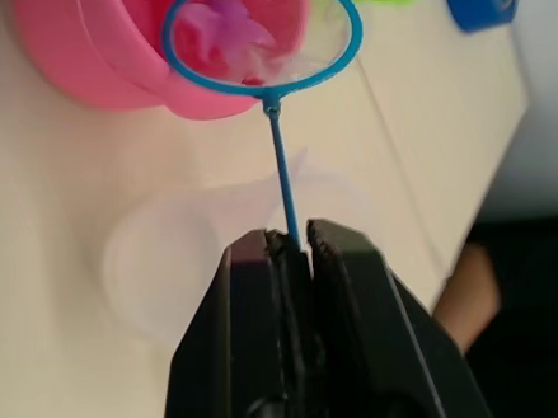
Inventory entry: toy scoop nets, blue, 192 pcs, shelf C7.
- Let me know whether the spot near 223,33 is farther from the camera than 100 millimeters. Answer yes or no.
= yes
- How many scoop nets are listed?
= 192 pcs
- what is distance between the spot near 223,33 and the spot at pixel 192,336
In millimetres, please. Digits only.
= 154
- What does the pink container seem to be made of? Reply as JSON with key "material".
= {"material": "plastic"}
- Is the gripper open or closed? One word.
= Closed
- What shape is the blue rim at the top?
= A round hoop
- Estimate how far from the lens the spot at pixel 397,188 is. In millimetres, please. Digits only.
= 478
